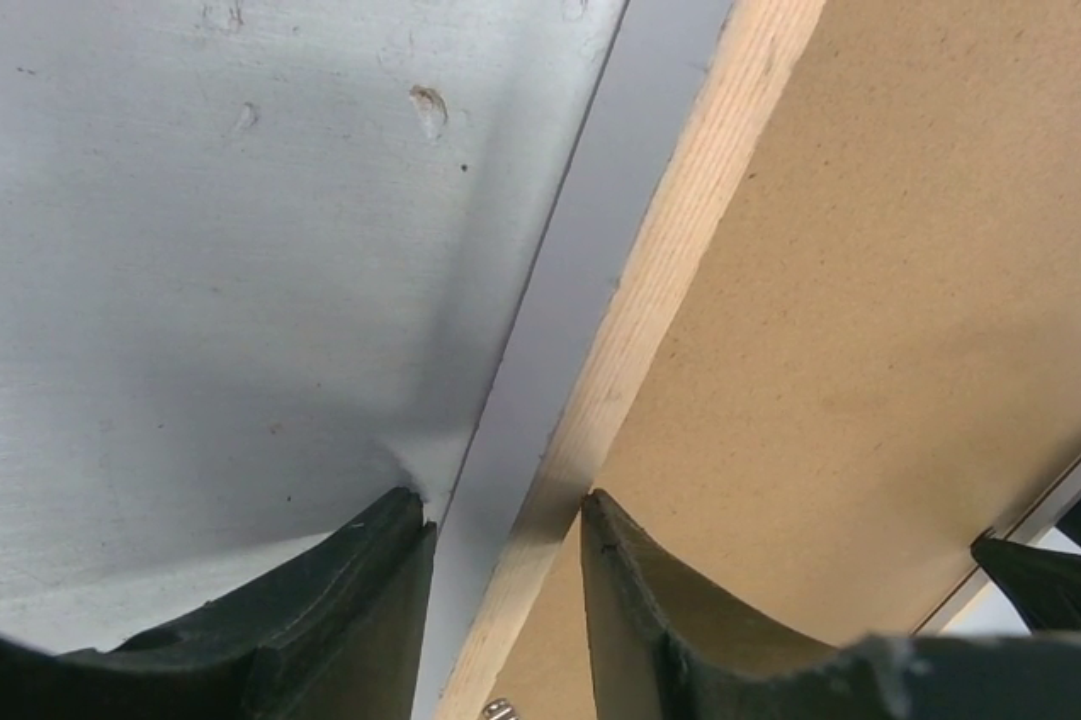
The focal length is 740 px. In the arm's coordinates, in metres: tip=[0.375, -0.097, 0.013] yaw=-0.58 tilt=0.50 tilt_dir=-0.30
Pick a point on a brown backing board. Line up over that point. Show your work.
Brown backing board: at (974, 262)
Going straight down, the gripper lands at: (497, 500)
Error right in the image ≈ 0.127 m
Error up in the image ≈ 0.022 m
Image right, in the arm's axes = (cos(yaw), sin(yaw)) = (cos(-0.58), sin(-0.58)) = (0.836, -0.548)
Image up, in the arm's axes = (-sin(yaw), cos(yaw)) = (0.548, 0.836)
Move = error right · image right + error up · image up = 0.127 · (0.836, -0.548) + 0.022 · (0.548, 0.836) = (0.118, -0.051) m
Goal = tip + move = (0.375, -0.097) + (0.118, -0.051) = (0.493, -0.148) m
Length of the move = √(0.118² + (-0.051)²) = 0.129 m
Already lined up (within 0.02 m)? 0.129 ≥ 0.02, so no
